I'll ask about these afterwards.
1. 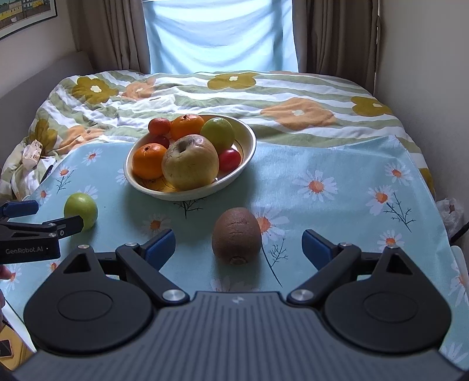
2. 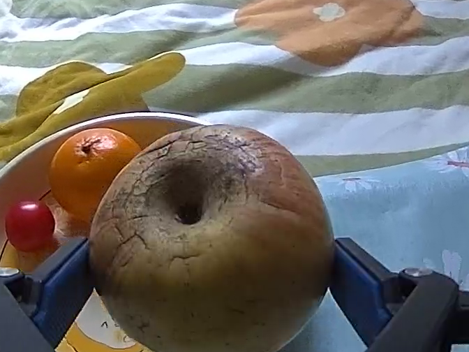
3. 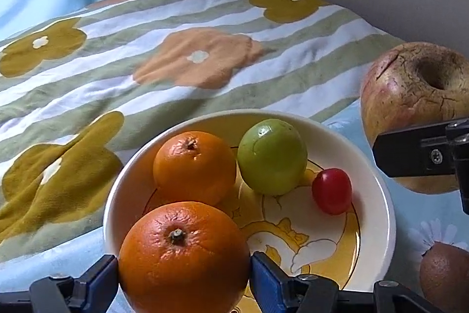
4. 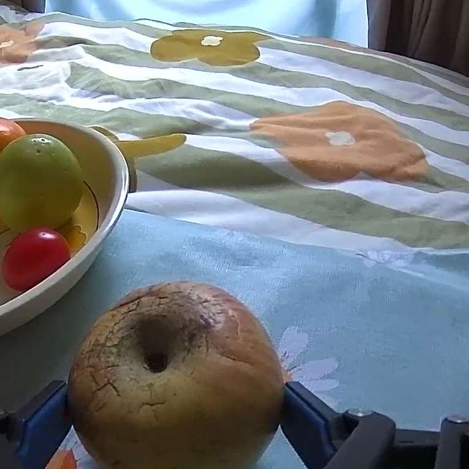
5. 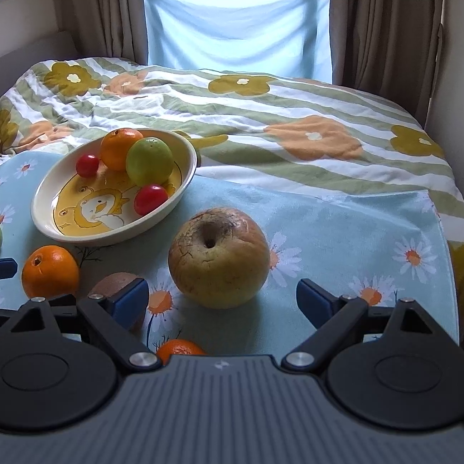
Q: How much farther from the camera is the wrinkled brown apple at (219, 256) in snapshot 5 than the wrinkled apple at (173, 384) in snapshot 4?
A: 5.1 cm
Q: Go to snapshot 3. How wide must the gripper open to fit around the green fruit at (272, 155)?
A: 5.3 cm
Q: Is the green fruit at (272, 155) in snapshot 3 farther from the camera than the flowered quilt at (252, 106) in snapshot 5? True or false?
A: False
